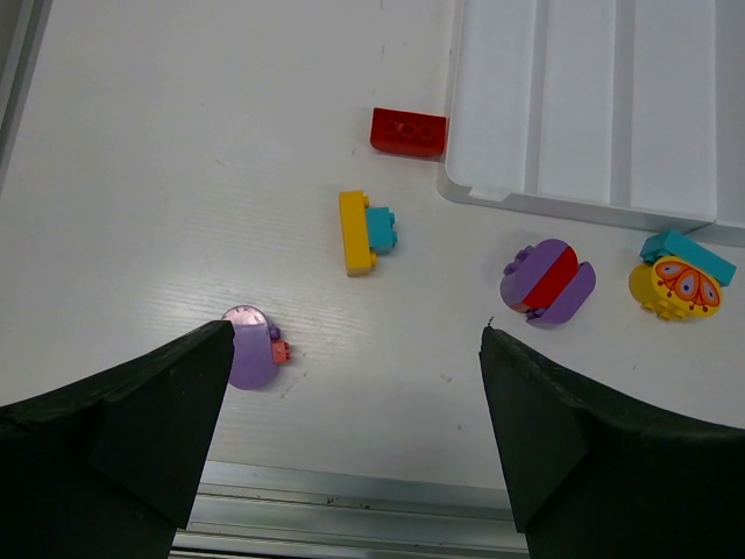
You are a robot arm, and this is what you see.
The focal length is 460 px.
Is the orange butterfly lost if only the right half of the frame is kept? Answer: no
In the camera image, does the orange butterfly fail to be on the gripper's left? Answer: yes
